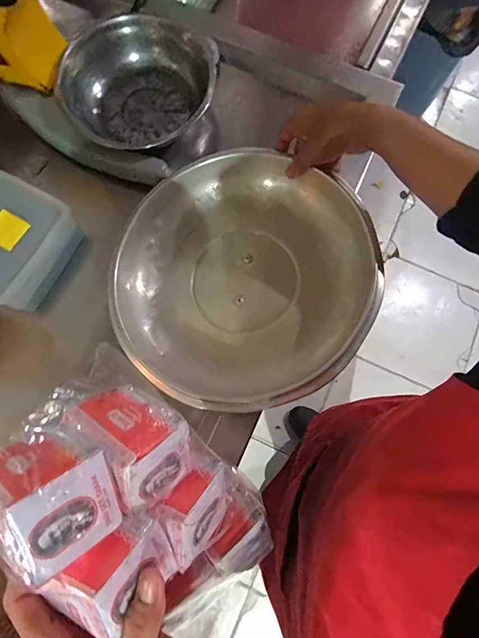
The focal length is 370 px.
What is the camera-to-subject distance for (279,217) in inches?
18.35

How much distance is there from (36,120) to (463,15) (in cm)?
127.5

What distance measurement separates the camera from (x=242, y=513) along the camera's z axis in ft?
0.99

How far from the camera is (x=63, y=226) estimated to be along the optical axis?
0.45 metres

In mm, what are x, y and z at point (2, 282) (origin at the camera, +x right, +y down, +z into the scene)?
(-264, -41, 417)

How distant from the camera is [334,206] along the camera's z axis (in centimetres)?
44.2

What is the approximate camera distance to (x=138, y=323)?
45.2 centimetres

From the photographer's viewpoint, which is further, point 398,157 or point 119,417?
point 398,157

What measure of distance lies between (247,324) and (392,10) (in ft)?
1.96

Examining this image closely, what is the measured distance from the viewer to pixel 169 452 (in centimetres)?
23.4

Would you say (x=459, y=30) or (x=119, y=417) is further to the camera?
(x=459, y=30)

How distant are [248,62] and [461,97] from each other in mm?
1514

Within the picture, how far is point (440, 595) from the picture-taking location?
0.14m

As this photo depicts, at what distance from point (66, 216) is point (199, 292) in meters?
0.18

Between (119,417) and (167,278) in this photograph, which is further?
(167,278)

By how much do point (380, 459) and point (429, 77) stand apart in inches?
71.76

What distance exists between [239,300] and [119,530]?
284mm

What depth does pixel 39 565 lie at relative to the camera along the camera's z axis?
7.19 inches

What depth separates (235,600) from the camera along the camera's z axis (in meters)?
1.15

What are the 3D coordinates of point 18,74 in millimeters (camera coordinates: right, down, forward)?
(-288, -318, 486)

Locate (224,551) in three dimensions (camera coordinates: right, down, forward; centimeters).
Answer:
(-1.2, 18.0, 28.9)

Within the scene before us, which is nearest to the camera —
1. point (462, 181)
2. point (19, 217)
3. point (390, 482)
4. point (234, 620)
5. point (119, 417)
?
point (390, 482)

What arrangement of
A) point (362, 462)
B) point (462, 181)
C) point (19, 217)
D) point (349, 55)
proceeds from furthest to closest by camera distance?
point (349, 55) → point (19, 217) → point (462, 181) → point (362, 462)
